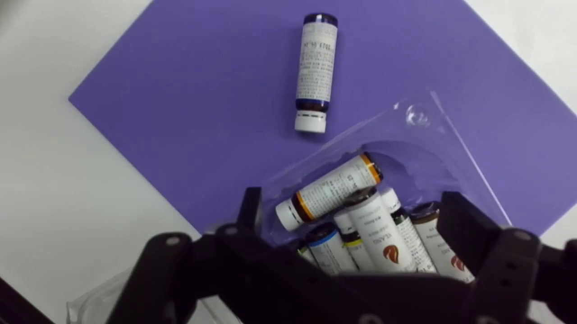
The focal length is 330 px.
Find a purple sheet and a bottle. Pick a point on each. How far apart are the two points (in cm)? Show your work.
Purple sheet: pixel (185, 95), depth ≈ 25.5 cm
Bottle: pixel (321, 23), depth ≈ 22.0 cm
Offset across the image ≈ 11.0 cm
Depth offset = 25.5 − 22.0 = 3.5 cm
Total distance = √(offset across the image² + depth offset²) = √(11.0² + 3.5²) = 11.5 cm
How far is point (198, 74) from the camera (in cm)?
25.3
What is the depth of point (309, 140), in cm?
25.0
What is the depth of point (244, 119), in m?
0.253
